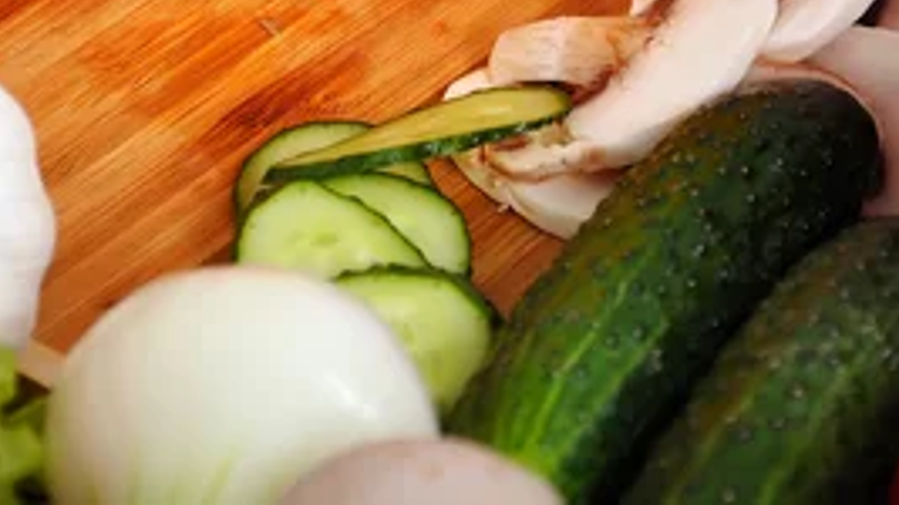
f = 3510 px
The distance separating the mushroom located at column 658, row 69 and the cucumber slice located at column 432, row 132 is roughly 1.3 inches.
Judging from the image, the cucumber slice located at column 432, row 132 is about 1.7 inches long.
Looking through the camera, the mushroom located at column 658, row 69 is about 19.6 inches away.
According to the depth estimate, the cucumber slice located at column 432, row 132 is 19.3 inches from the camera.
